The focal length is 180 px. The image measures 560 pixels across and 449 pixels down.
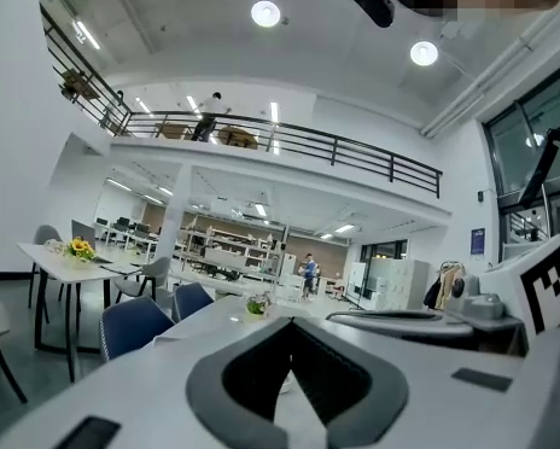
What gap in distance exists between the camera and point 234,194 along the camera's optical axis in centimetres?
515.9

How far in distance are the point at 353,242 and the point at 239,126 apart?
526.7cm

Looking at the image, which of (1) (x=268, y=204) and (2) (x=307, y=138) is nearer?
(2) (x=307, y=138)

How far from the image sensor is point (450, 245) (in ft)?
9.26

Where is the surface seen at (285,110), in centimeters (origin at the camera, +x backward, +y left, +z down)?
(-462.8, -12.5, -318.1)

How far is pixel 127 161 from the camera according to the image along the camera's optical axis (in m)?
3.50

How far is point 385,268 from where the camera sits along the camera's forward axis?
15.140 ft

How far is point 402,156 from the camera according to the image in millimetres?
3425

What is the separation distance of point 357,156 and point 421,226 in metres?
2.32

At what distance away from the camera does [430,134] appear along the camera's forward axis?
350.1 centimetres

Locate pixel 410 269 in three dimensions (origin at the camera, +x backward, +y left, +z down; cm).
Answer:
(-340.5, -288.6, 99.1)

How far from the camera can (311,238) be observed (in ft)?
21.87

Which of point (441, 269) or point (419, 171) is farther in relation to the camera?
point (419, 171)

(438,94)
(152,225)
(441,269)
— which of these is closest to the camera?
(441,269)

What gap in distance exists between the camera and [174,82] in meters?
3.67

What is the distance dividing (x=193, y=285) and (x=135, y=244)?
630.2 cm

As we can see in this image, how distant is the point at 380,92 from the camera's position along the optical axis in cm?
349.3

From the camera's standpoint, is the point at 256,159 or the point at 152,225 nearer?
the point at 256,159

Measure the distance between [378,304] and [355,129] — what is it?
14.875 feet

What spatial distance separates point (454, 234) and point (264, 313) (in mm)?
4094

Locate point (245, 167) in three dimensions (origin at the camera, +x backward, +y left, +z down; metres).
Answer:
(-3.103, 0.604, -1.004)

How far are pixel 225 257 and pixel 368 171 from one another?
316.9cm

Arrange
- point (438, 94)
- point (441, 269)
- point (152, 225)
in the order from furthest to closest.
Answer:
point (152, 225) → point (438, 94) → point (441, 269)
